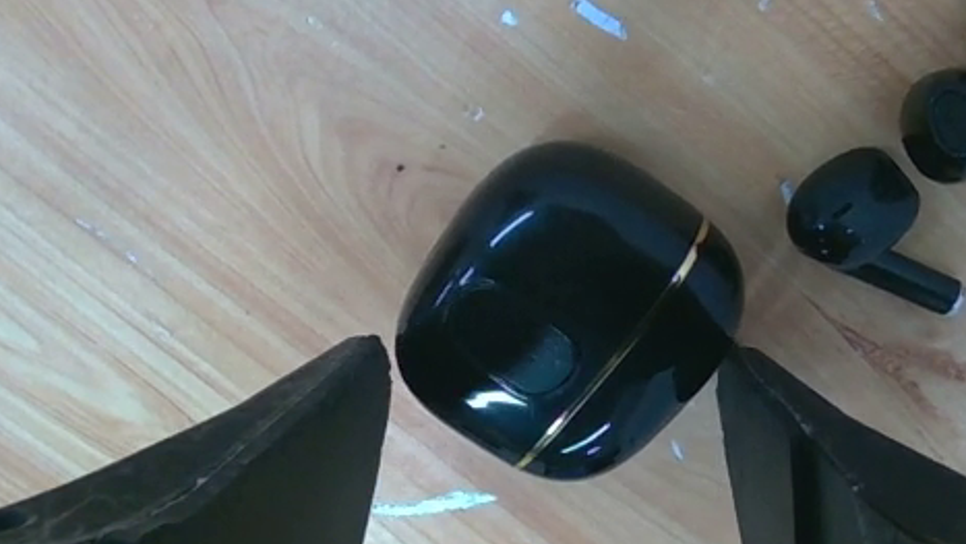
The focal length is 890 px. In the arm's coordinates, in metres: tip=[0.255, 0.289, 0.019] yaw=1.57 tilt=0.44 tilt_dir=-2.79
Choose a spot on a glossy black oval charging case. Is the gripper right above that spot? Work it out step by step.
Glossy black oval charging case: pixel (574, 298)
Where the gripper would land: (557, 358)
Gap right in the image ≈ 0.007 m
Gap up in the image ≈ 0.021 m
Image right, in the arm's axes = (cos(yaw), sin(yaw)) = (cos(1.57), sin(1.57)) = (0.001, 1.000)
Image up, in the arm's axes = (-sin(yaw), cos(yaw)) = (-1.000, 0.001)
Move = gap right × image right + gap up × image up = 0.007 × (0.001, 1.000) + 0.021 × (-1.000, 0.001) = (-0.021, 0.007) m
Target = tip + move = (0.255, 0.289) + (-0.021, 0.007) = (0.234, 0.296) m
Distance to move = √((-0.021)² + 0.007²) = 0.022 m
Lined up (within 0.02 m)? 0.022 ≥ 0.02, so no
